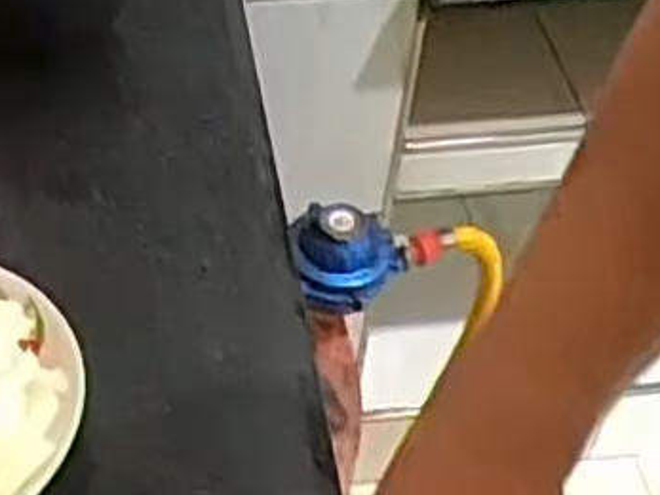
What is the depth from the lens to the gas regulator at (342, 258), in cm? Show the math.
Opposite edges: (291, 258), (407, 258)
Actual size across the view ~ 8.1 cm
Size in the image = 407 - 291 = 116 px
Focal length ~ 1220 px
Distance = focal length * actual size / size in the image = 1220 * 8.1 / 116 = 85.2 cm
